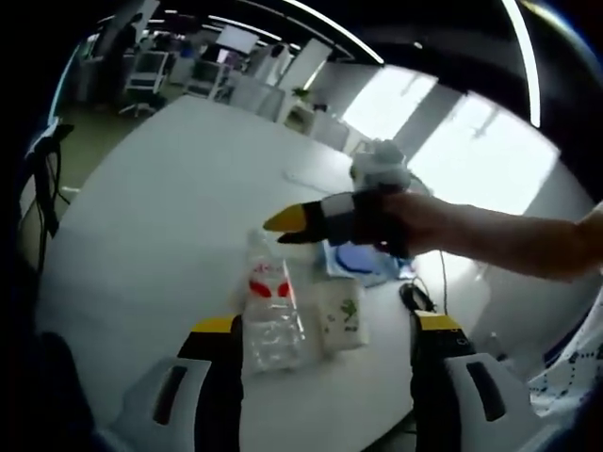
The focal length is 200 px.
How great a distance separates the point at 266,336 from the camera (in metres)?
0.201

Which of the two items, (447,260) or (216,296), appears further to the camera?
(447,260)

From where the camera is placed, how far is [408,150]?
108.57 inches

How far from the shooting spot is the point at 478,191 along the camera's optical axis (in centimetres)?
190.8

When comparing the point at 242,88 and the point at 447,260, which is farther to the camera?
the point at 242,88

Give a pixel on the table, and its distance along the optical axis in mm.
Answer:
(160, 198), 236 mm

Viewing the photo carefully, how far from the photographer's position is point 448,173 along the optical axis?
2.254 metres

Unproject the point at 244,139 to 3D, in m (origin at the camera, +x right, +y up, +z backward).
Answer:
(-0.242, 0.293, -0.555)

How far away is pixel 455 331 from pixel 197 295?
23.6 cm

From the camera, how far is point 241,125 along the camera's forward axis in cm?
64.0

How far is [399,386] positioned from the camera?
230mm

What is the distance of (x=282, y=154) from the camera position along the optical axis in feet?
2.031

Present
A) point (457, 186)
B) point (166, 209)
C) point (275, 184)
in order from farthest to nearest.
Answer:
point (457, 186), point (275, 184), point (166, 209)

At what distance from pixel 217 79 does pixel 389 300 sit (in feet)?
9.181

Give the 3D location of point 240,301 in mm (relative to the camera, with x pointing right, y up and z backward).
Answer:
(-96, -84, -216)

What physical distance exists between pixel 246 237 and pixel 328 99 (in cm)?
528.9

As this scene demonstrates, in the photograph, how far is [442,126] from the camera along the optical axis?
229.1 cm

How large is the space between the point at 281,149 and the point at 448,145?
2.696 m
